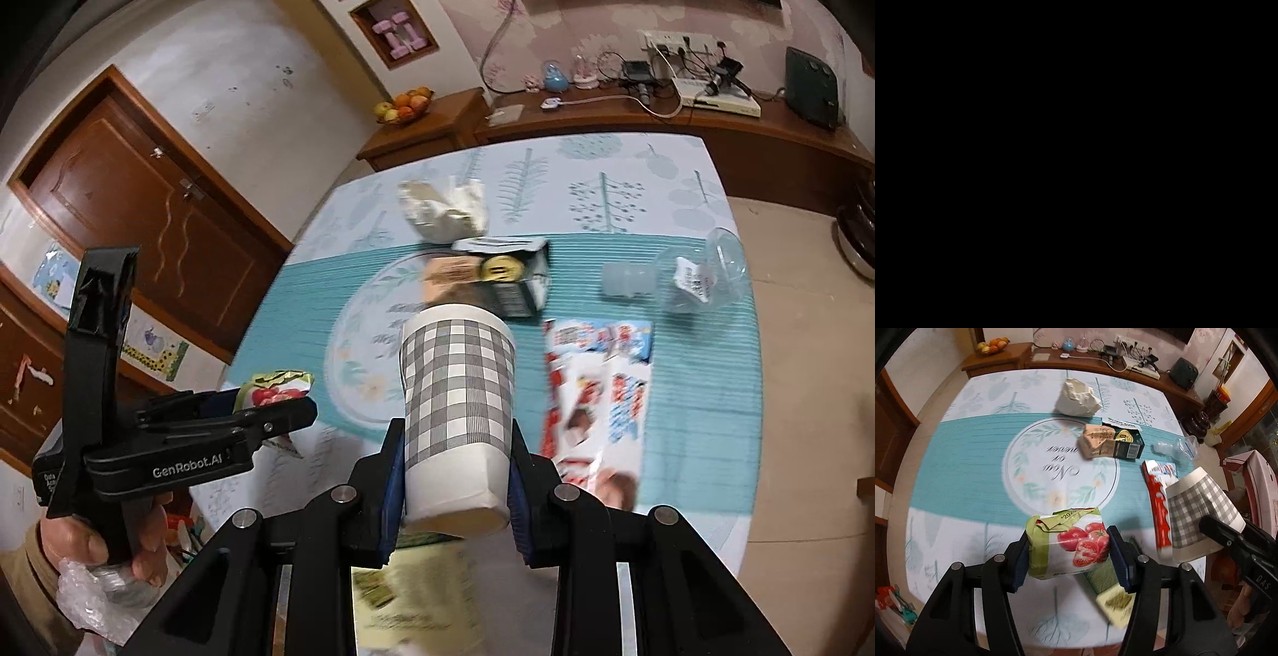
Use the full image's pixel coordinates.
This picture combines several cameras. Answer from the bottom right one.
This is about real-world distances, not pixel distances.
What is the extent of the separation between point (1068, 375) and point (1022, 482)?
0.338m

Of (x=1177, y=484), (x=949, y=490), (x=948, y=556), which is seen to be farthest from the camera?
(x=949, y=490)

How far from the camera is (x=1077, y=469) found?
25.7cm

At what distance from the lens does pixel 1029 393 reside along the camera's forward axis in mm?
316

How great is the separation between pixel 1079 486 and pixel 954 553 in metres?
0.246

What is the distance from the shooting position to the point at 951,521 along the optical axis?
0.203 metres

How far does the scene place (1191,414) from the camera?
111.0 centimetres

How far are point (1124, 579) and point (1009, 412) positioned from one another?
34.7 centimetres

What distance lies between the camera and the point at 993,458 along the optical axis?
0.818 feet

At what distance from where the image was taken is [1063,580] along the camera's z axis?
0.197 meters

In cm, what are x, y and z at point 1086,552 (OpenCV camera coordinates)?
(0.9, 4.4, 9.8)

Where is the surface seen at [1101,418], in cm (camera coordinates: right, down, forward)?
(6.0, -14.8, 30.6)

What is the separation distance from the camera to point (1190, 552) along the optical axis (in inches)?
4.46

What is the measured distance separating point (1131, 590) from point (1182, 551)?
0.332 feet

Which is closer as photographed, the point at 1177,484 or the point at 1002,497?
the point at 1177,484

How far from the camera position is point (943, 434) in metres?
0.259

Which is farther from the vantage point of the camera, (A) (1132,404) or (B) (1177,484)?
(A) (1132,404)
